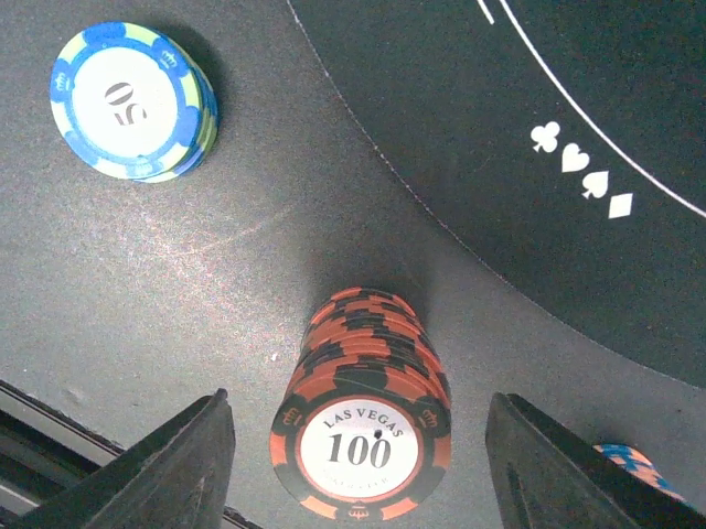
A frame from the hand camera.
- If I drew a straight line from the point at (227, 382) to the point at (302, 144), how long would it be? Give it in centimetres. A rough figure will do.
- approx 9 centimetres
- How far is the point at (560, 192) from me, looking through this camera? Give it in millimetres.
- The depth is 131 millimetres.
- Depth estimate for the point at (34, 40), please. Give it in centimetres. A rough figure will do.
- I'd say 12 centimetres.
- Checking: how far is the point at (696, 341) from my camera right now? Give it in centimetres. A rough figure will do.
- Somewhere near 14 centimetres.
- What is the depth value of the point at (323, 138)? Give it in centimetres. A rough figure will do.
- About 13 centimetres.
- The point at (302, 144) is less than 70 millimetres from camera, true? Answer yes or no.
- No.
